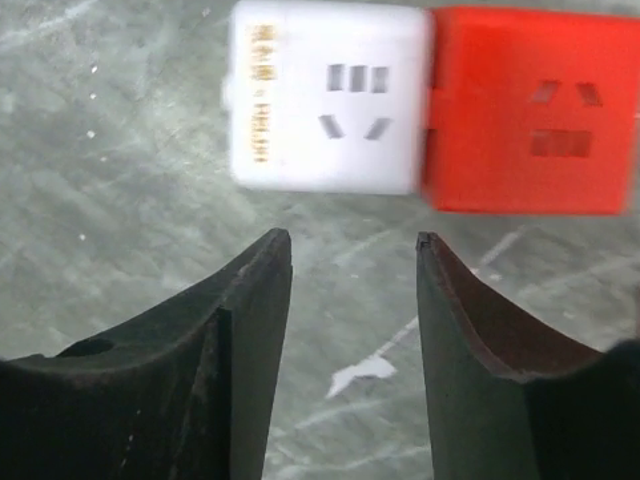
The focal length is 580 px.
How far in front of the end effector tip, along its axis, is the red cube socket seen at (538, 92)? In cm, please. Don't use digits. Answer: Four centimetres.
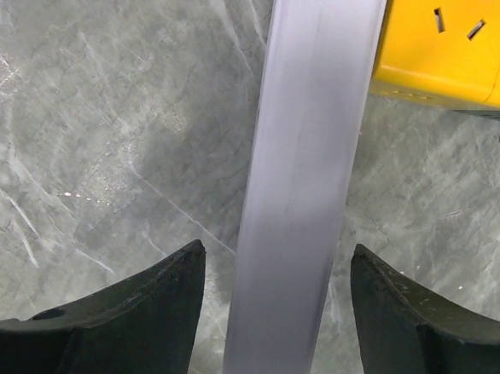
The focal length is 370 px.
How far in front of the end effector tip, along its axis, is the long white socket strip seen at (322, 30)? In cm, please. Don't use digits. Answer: Two centimetres.
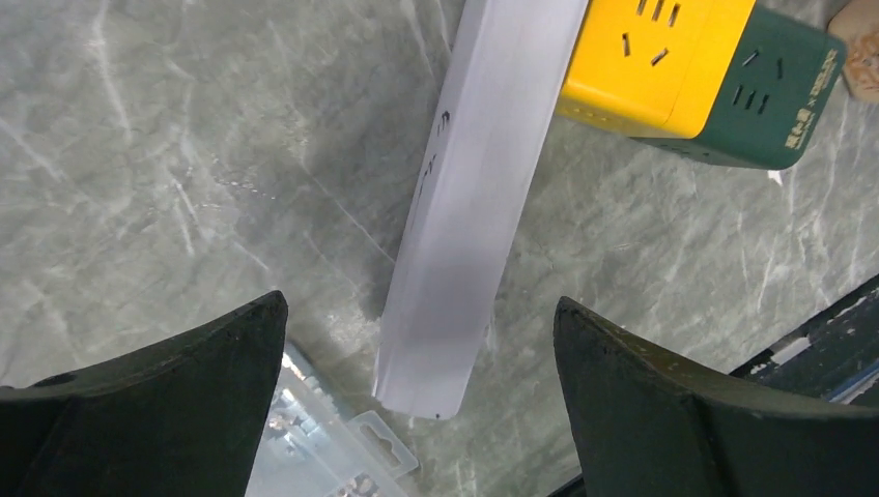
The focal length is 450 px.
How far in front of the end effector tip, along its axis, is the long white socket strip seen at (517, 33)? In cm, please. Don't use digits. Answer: Five centimetres.
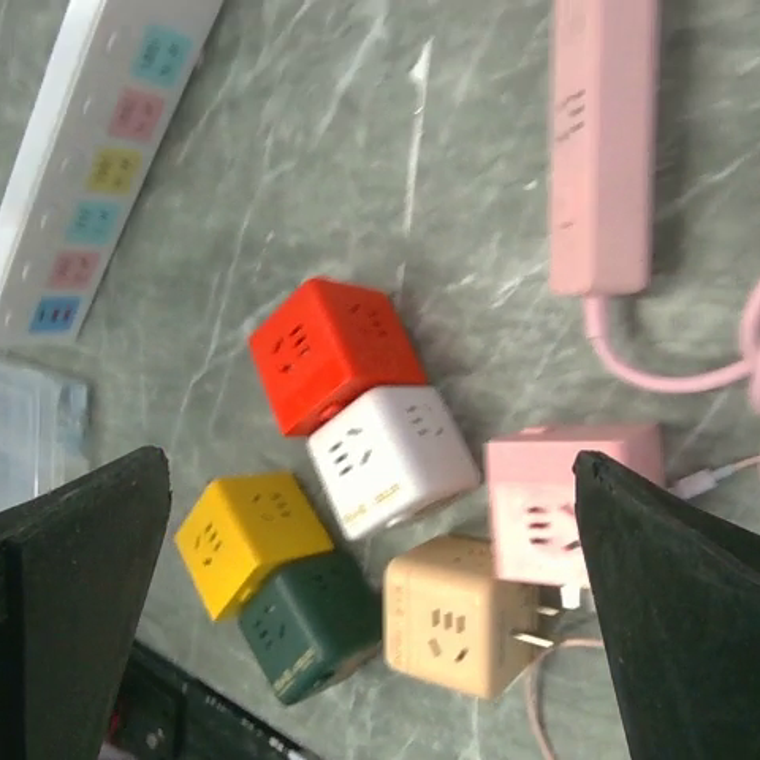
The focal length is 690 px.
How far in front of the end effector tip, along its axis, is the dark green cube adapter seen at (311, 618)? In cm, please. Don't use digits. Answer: Five centimetres.
